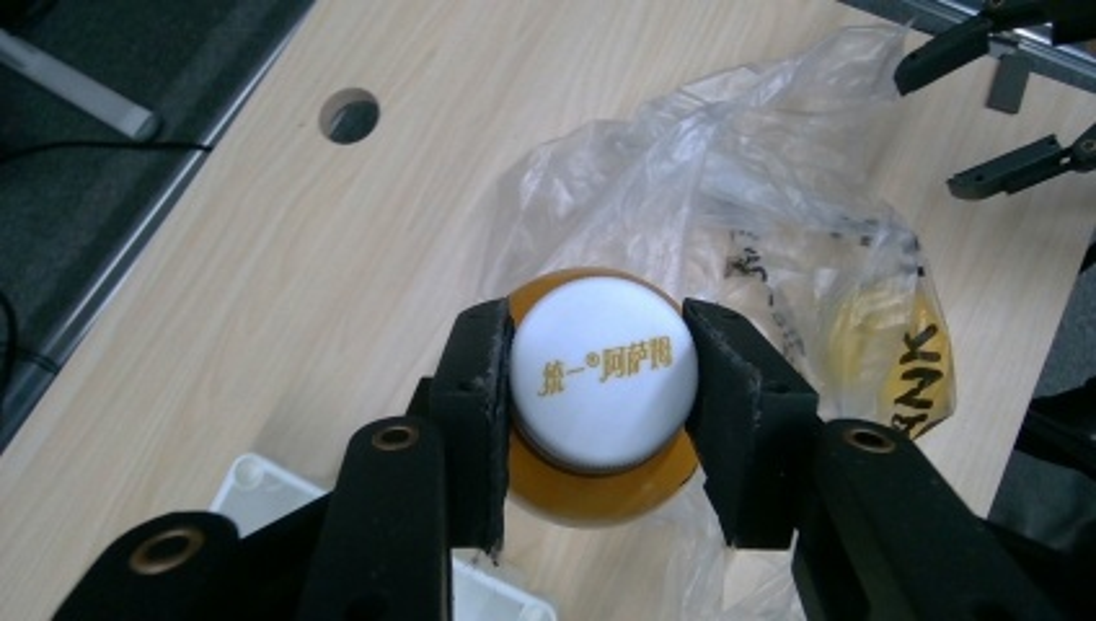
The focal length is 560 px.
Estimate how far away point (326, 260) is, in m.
0.415
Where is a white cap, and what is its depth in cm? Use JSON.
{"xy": [603, 353], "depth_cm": 8.8}
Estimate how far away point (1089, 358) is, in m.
0.914
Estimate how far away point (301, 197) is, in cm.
42.8
